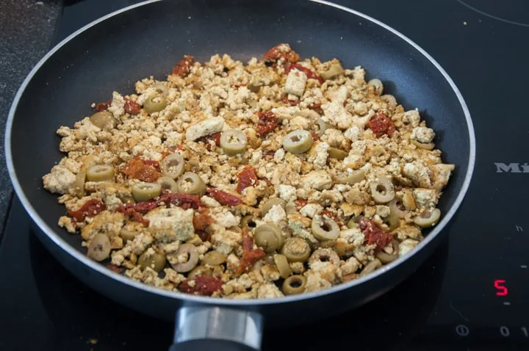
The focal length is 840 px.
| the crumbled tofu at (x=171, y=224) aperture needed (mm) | 25 |
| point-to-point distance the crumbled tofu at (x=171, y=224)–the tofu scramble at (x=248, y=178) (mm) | 67 |
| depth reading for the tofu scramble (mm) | 526 |
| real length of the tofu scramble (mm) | 254 |
